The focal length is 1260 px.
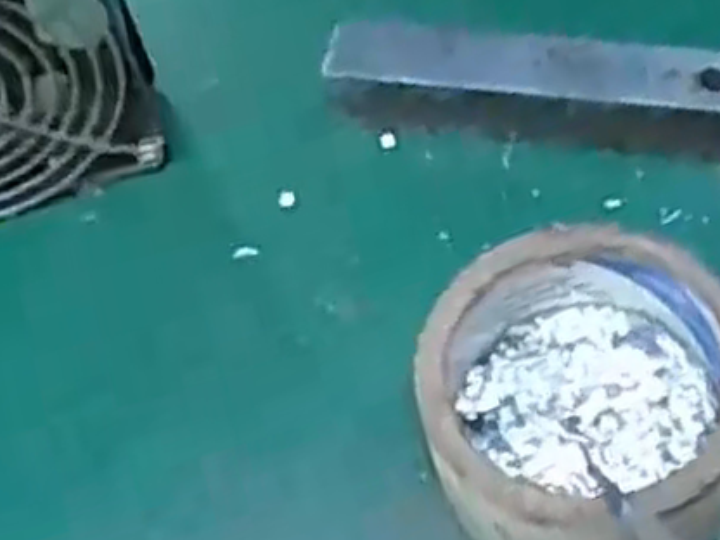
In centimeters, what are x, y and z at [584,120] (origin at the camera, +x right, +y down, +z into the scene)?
(7.3, -4.9, 40.7)

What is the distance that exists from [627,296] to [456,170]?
0.077 meters

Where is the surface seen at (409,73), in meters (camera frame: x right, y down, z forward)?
(0.016, -0.063, 0.402)

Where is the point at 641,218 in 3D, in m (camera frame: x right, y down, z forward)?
(0.088, -0.016, 0.389)

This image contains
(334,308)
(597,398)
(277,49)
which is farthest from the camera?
(277,49)

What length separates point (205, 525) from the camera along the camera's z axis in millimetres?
356

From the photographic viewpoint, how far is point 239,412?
14.69 inches

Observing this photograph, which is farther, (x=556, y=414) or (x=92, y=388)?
(x=92, y=388)

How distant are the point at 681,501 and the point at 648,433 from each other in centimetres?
4.8

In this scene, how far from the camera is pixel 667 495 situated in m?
0.295

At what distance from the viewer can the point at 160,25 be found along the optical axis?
471 mm

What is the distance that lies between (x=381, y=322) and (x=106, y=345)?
8.5 centimetres

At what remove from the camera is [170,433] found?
37.5 centimetres

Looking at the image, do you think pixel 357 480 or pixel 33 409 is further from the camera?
pixel 33 409

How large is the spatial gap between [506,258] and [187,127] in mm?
146

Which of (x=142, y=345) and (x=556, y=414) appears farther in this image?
(x=142, y=345)

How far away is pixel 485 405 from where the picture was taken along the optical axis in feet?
1.162

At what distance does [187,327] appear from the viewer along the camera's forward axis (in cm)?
39.4

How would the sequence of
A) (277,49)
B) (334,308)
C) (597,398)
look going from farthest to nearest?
1. (277,49)
2. (334,308)
3. (597,398)

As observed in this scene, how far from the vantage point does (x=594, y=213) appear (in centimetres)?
39.4

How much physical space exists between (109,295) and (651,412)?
17.2cm

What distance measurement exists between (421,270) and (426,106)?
0.062 metres

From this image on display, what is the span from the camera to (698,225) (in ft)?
1.259
